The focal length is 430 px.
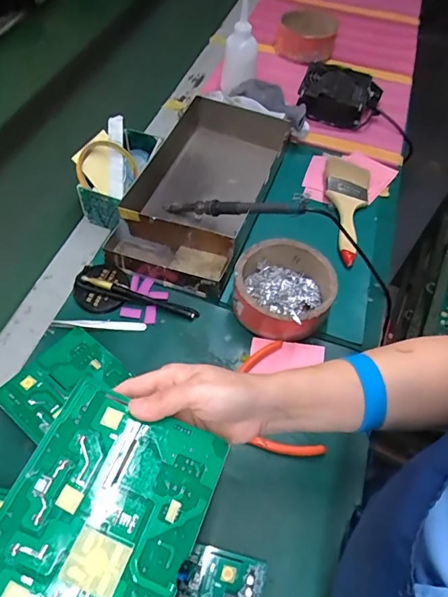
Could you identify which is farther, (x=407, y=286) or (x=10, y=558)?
(x=407, y=286)

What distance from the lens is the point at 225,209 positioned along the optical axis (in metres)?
0.578

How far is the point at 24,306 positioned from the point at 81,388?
28.1 centimetres

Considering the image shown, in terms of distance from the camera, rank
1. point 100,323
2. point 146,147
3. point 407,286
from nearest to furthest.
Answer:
point 100,323
point 146,147
point 407,286

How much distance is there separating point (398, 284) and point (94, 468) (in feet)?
4.444

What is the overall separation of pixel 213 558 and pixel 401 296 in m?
1.256

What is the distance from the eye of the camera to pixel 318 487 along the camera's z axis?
43.9 centimetres

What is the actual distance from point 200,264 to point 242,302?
79 millimetres

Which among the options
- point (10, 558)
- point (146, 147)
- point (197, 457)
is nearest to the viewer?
point (10, 558)

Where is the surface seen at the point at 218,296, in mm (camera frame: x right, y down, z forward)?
(-6, -3, 538)

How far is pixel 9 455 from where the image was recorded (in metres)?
0.434

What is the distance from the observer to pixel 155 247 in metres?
0.581

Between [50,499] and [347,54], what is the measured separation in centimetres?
109.9

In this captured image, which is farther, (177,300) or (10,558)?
(177,300)

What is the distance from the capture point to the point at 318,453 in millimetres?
445

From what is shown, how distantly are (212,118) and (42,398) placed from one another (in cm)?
50.6

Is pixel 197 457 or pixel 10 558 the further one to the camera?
pixel 197 457

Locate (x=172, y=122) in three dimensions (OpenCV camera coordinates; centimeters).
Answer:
(-9.2, -31.4, 76.5)

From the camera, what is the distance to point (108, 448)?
28.4 centimetres

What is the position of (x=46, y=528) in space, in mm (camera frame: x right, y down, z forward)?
(-105, 136, 255)

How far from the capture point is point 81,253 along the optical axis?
1.924ft

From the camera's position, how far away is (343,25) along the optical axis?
0.983 m

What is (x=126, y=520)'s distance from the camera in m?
0.264
